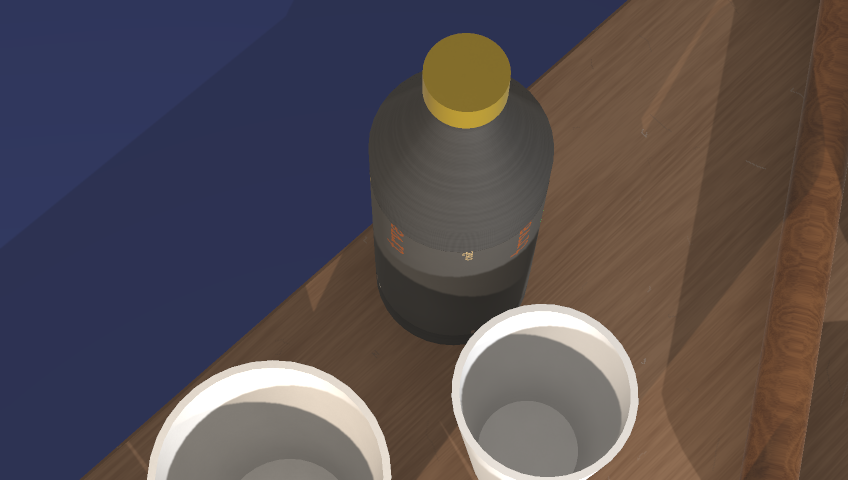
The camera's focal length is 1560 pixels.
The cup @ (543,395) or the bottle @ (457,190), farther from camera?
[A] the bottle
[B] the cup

B

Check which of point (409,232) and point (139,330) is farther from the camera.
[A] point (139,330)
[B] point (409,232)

A

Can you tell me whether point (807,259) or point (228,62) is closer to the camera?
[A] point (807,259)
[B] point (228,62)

A

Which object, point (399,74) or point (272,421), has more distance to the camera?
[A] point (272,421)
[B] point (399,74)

B

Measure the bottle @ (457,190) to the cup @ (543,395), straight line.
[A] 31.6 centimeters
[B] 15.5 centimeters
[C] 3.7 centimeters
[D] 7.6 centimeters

B

